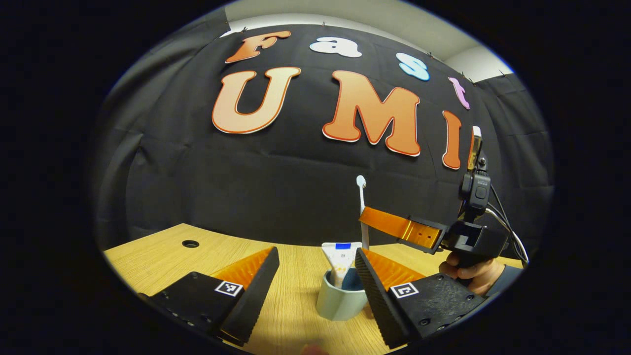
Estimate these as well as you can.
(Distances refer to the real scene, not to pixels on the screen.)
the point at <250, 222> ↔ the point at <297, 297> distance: 33.0 cm
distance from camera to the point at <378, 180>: 53.0 cm
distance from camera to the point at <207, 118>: 46.4 cm
